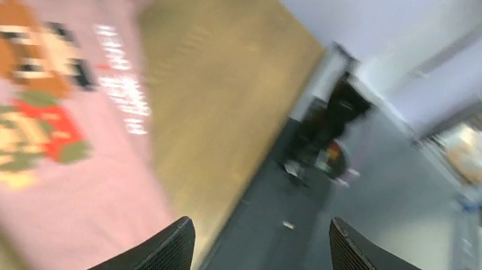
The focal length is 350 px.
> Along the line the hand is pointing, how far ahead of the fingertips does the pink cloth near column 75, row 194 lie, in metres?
Along where the gripper points, the separation between its tips and the pink cloth is 0.117 meters.
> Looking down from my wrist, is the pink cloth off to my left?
yes
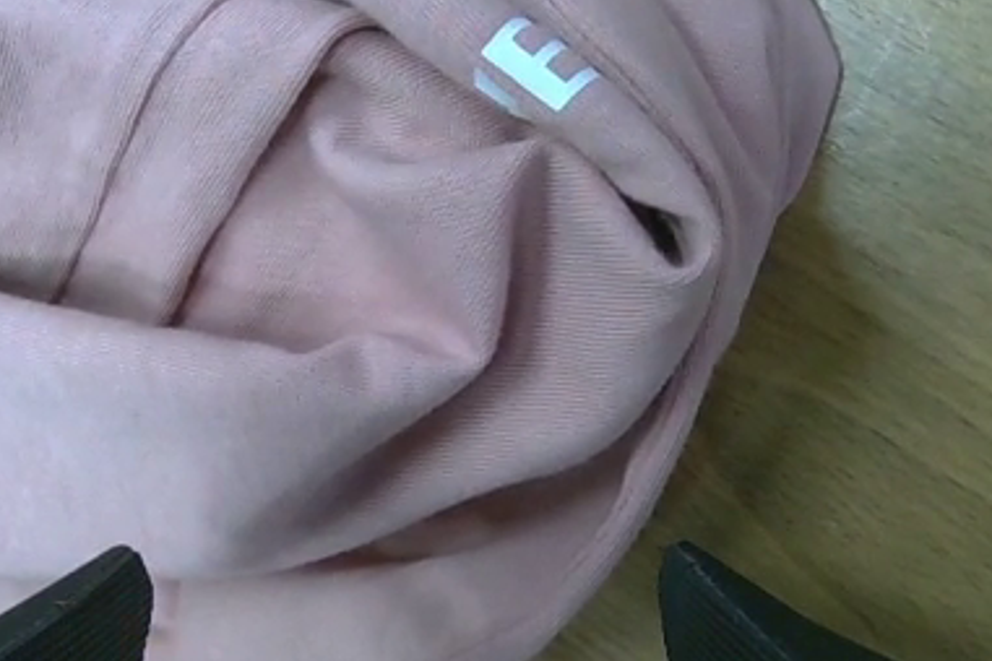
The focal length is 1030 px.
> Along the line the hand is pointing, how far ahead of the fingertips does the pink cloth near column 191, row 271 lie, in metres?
Along where the gripper points, the separation between its tips and the pink cloth is 0.045 meters.
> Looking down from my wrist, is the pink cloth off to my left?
yes
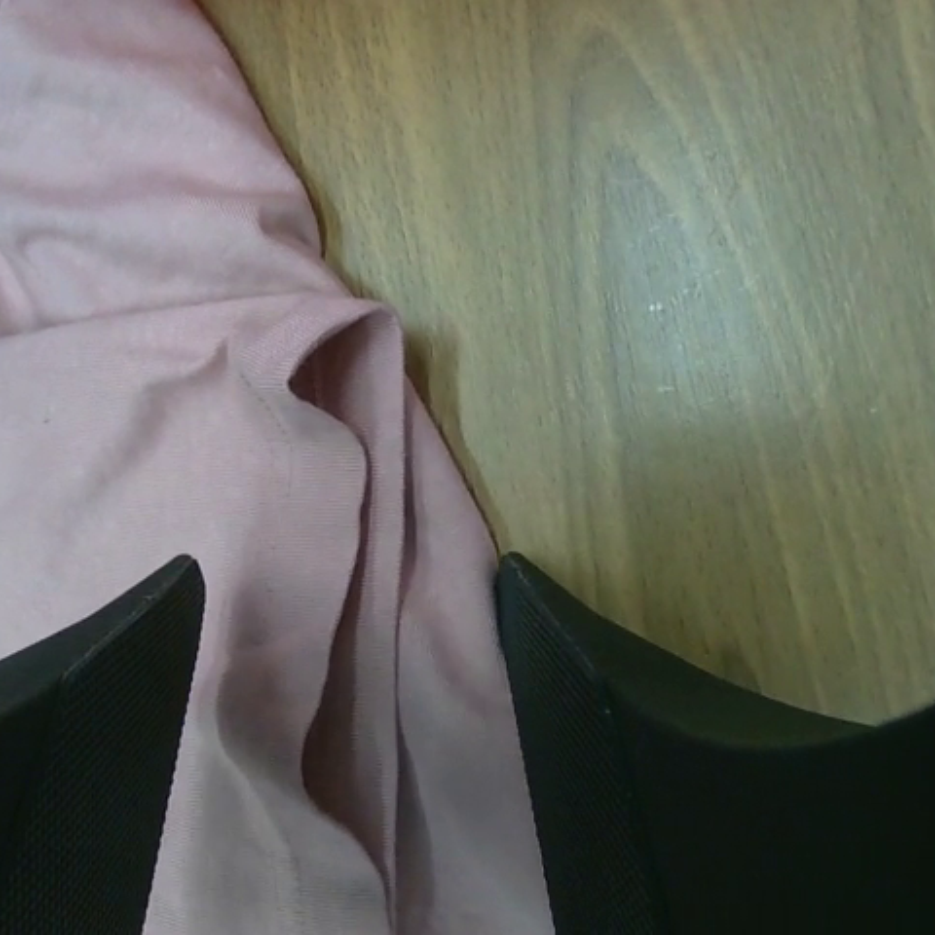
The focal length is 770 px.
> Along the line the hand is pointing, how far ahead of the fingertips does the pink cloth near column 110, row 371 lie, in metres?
Along where the gripper points, the separation between its tips and the pink cloth is 0.047 meters.
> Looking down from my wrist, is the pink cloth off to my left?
yes
